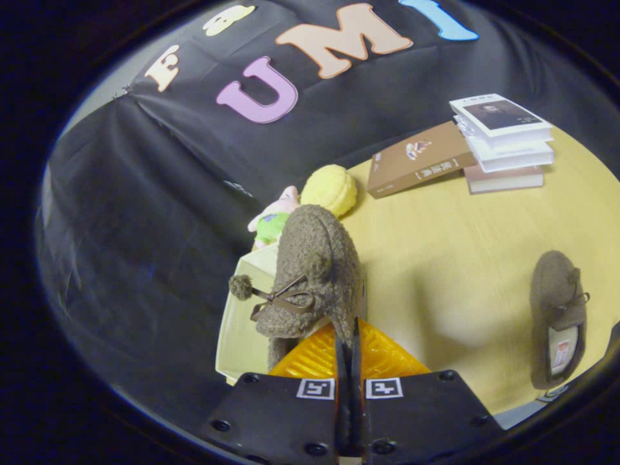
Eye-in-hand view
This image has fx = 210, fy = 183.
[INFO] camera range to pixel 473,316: 0.228 m.
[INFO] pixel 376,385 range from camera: 0.056 m.
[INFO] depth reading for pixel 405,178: 0.431 m.
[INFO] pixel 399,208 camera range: 0.448 m.
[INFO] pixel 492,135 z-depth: 0.244 m.
